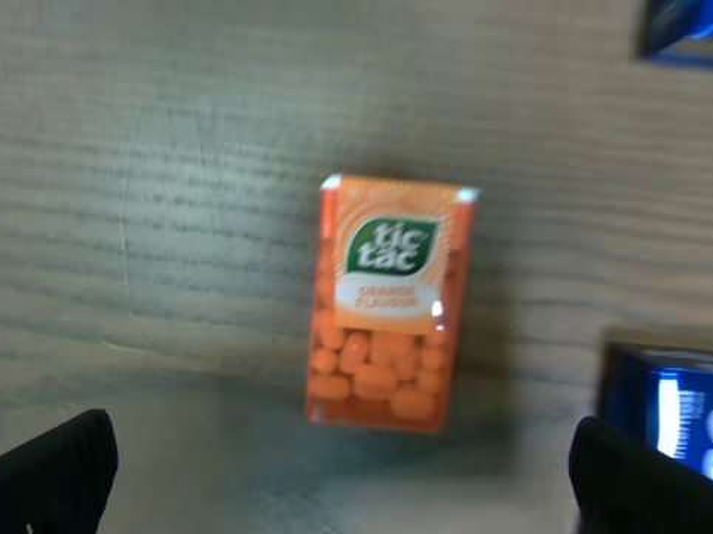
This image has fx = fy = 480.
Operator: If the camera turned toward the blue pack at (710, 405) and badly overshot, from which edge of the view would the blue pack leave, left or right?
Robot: left
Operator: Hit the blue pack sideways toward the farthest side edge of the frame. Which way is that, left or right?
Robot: left
